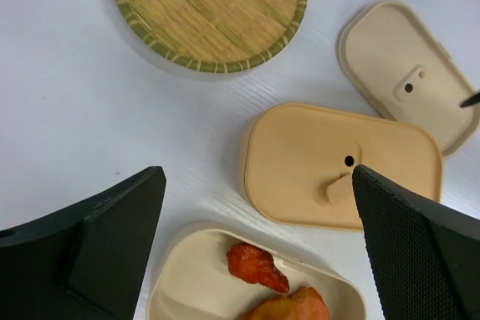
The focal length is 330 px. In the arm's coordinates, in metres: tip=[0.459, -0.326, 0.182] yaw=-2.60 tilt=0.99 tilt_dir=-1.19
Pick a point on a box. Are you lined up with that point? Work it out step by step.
Box: at (191, 291)
Where the gripper would land if lowered vertically: (217, 168)
Error right in the image: about -0.022 m
Error up in the image: about -0.110 m
Image right, in the arm's axes = (cos(yaw), sin(yaw)) = (cos(-2.60), sin(-2.60)) = (-0.857, -0.516)
Image up, in the arm's axes = (-sin(yaw), cos(yaw)) = (0.516, -0.857)
Move = error right * image right + error up * image up = -0.022 * (-0.857, -0.516) + (-0.110) * (0.516, -0.857) = (-0.038, 0.106) m
Target = tip + move = (0.459, -0.326) + (-0.038, 0.106) = (0.421, -0.220) m
Length of the move = sqrt((-0.038)^2 + 0.106^2) = 0.113 m
Lined up (within 0.02 m)? 0.113 >= 0.02, so no
